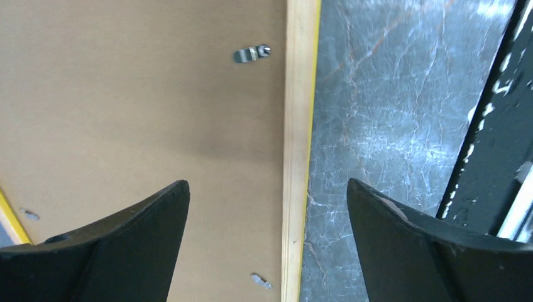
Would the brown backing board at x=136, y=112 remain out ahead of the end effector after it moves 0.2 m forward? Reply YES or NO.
NO
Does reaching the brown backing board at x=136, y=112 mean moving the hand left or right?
Left!
